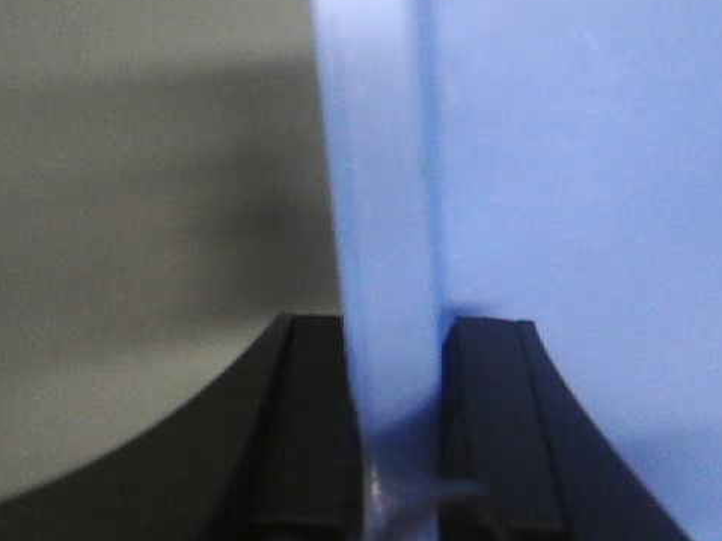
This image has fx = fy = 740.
Q: Of point 489,216 and point 443,501, which has the smaller depth?
A. point 489,216
B. point 443,501
A: B.
Q: How far off is point 555,261 from whoever took this picture?
A. 14.4 centimeters
B. 4.1 centimeters
C. 7.7 centimeters
D. 2.2 centimeters
A: A.
Q: In this picture, how far from the camera is point 597,323?
A. 15.0 centimeters
B. 6.0 centimeters
C. 23.7 centimeters
D. 9.5 centimeters
A: A.
Q: Next, the distance between point 458,211 and point 513,335.
A. 3.9 centimeters
B. 8.1 centimeters
A: A.
Q: Estimate the distance between the camera and point 513,335.
A. 6.3 centimeters
B. 30.3 centimeters
C. 10.7 centimeters
D. 18.0 centimeters
A: C.
Q: Need depth of point 458,211 from the camera.
A. 14.0 centimeters
B. 8.9 centimeters
A: A.
Q: Find the depth of point 538,97.
A. 8.0 centimeters
B. 35.7 centimeters
C. 13.1 centimeters
D. 21.6 centimeters
A: C.
